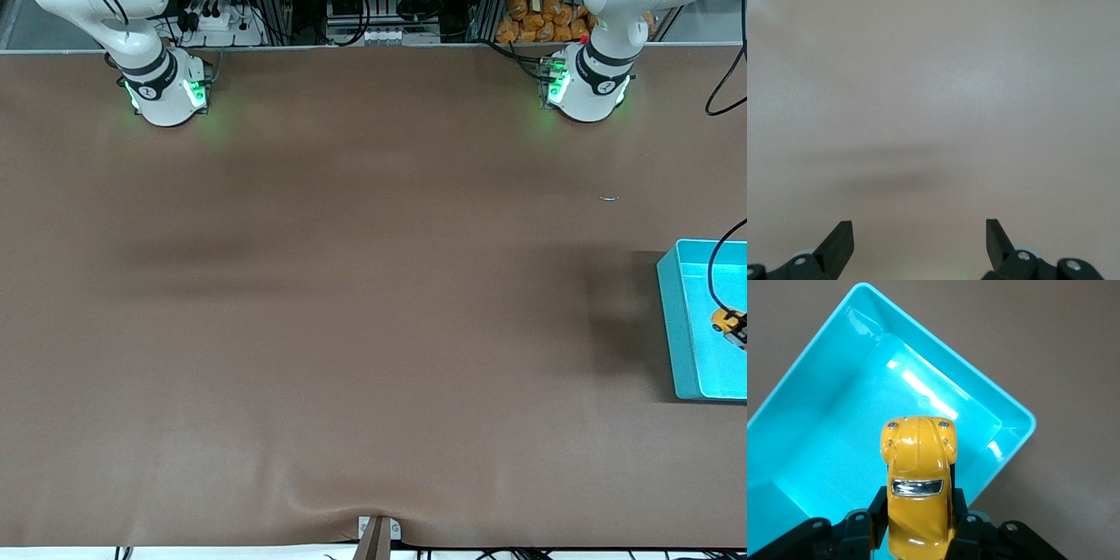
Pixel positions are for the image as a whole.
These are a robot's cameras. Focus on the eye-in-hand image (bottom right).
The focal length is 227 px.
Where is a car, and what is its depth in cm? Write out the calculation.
Location: (916, 483)
Endpoints: (887, 487), (951, 487)
Size in the image = 951 - 887 = 64 px
Physical size ≈ 3.8 cm
Distance from the camera = focal length × physical size / size in the image = 227 × 3.8 / 64 = 13.5 cm
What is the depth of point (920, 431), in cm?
13.4
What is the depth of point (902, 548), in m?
0.131
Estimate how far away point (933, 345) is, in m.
0.252
